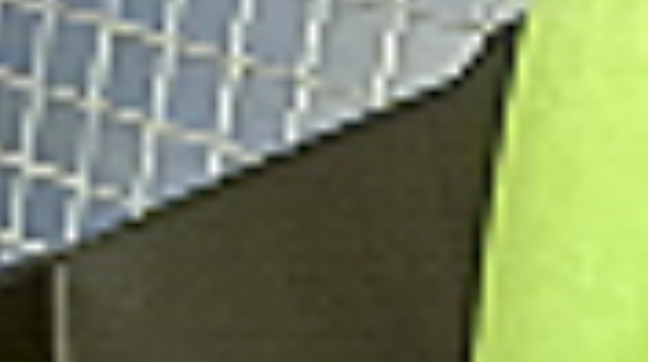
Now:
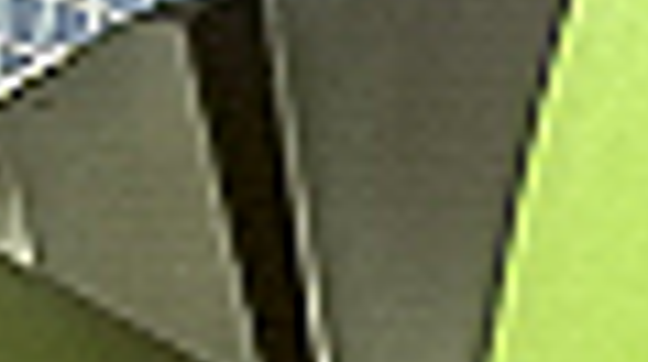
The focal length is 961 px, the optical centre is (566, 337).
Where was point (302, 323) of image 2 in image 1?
out of view
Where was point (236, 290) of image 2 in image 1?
out of view
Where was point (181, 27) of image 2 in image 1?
out of view
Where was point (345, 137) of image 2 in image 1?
out of view
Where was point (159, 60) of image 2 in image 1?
out of view
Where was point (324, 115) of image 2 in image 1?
out of view
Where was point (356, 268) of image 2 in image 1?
out of view
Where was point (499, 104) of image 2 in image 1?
out of view
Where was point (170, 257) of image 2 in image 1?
out of view
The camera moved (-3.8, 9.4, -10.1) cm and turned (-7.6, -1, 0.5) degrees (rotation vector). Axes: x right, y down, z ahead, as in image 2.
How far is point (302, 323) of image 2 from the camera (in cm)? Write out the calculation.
Same point in image 1: out of view, so can't triangulate
Depth by eye: about 41.8 cm
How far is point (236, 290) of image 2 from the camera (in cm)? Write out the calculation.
Same point in image 1: out of view, so can't triangulate
Depth by eye: about 40.3 cm
